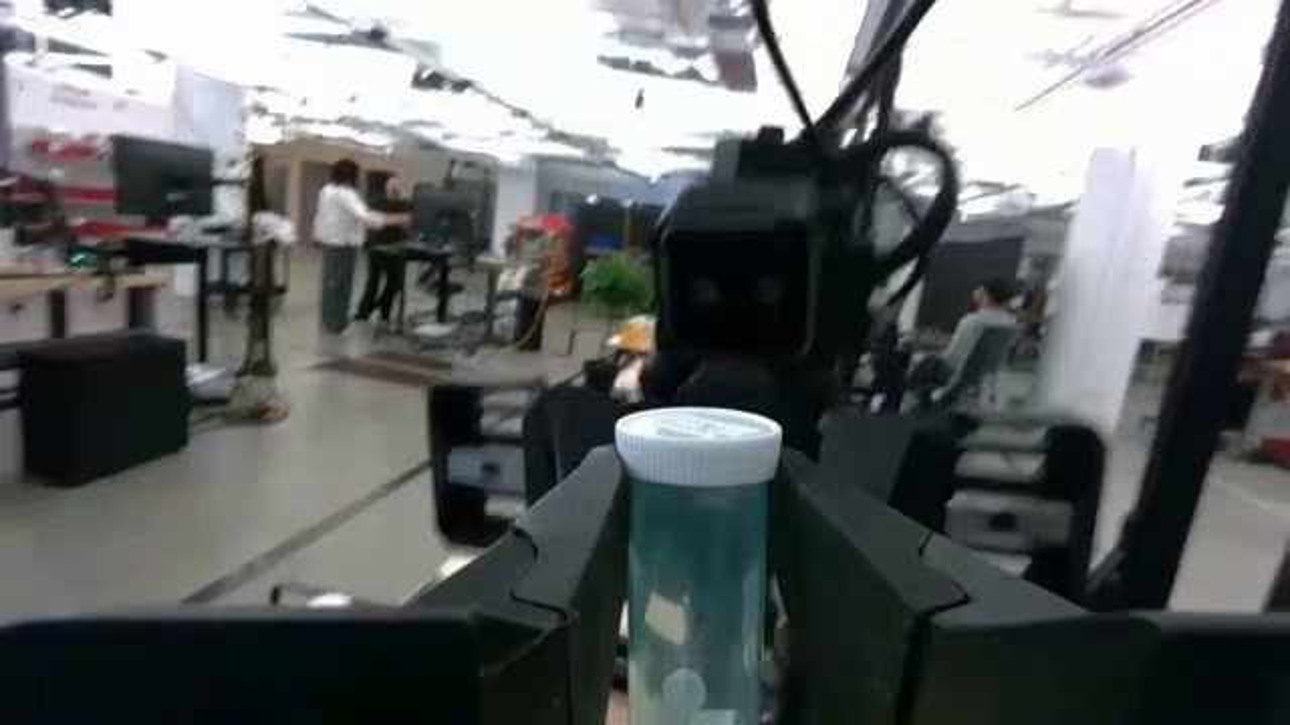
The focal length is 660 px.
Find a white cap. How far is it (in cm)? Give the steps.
Position in the image: (688, 446)
Endpoints: (617, 446), (779, 446)
Span in pixels = 779 − 617 = 162 px
Real span ≈ 2.4 cm
Distance = focal length × real span / span in pixels = 660 × 2.4 / 162 = 9.8 cm
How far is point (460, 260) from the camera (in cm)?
548.5
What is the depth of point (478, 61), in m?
5.29
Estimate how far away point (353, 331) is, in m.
5.67
